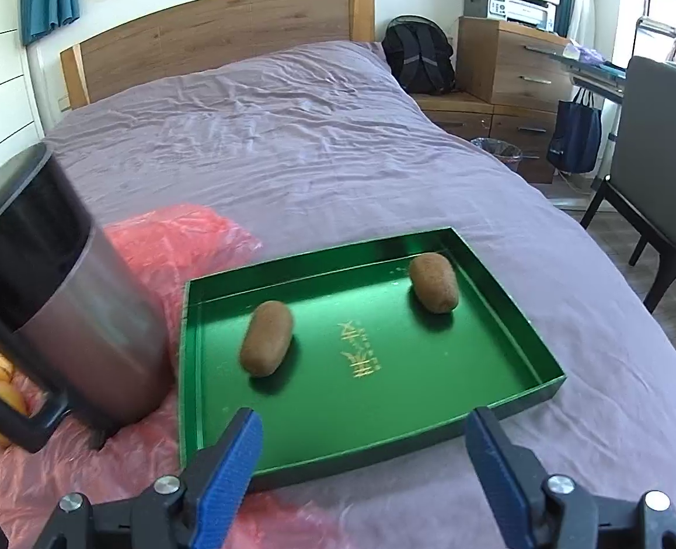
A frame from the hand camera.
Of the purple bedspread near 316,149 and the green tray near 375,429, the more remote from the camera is the purple bedspread.
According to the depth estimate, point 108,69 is 1295 mm from the camera.
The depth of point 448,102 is 1412 mm.
